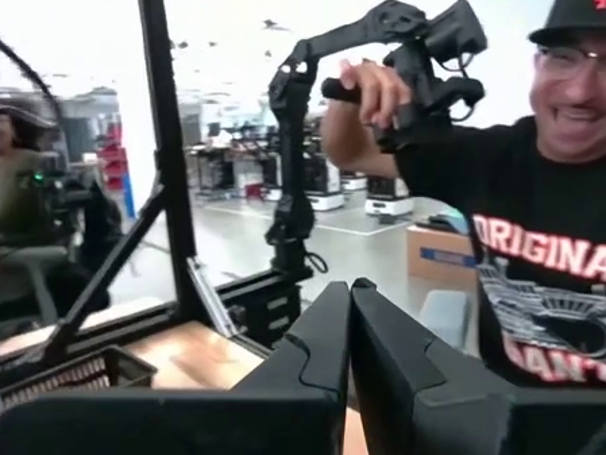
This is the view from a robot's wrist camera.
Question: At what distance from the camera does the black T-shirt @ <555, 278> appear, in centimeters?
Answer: 59.0

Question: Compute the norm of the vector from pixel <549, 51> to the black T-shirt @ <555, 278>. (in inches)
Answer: 11.7

